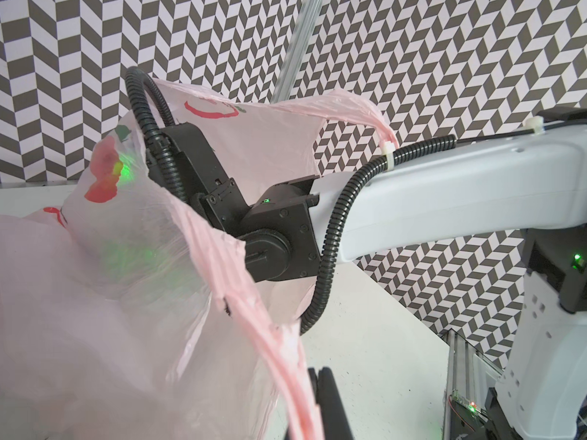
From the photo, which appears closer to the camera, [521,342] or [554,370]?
[554,370]

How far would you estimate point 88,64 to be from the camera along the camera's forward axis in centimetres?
39.3

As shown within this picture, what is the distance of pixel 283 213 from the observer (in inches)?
6.92

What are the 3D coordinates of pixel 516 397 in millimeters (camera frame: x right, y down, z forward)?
(252, 188, 253)

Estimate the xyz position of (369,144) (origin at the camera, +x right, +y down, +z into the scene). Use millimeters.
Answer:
(198, -177, 627)

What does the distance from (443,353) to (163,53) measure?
0.789m

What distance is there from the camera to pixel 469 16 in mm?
482

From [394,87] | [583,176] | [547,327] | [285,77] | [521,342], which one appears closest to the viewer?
[583,176]

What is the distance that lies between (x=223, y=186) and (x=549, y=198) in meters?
0.213

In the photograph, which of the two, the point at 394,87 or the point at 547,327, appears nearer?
the point at 547,327

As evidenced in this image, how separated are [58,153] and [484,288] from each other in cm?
88.7

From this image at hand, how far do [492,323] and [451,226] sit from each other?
61.5cm

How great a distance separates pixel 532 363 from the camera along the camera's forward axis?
0.226 metres

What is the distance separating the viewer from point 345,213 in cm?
15.3

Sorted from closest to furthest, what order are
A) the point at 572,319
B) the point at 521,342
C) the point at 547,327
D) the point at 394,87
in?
the point at 572,319
the point at 547,327
the point at 521,342
the point at 394,87

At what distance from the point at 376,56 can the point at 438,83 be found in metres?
0.153

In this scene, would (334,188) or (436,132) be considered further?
(436,132)

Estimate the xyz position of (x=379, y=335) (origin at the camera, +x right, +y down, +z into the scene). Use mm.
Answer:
(175, 219, 476)

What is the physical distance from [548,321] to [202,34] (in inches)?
24.87

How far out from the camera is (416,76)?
1.792 ft

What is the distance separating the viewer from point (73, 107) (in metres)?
0.406

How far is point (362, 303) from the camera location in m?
0.533

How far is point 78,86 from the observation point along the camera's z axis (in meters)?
0.397
